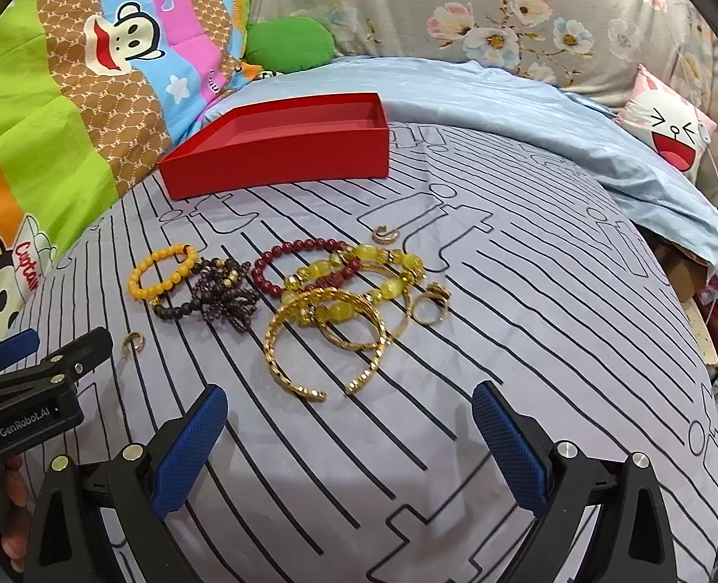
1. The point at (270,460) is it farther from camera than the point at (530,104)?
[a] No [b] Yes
a
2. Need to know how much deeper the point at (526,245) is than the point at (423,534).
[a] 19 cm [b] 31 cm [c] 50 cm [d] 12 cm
d
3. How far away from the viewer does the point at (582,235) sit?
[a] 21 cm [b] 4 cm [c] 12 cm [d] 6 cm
a
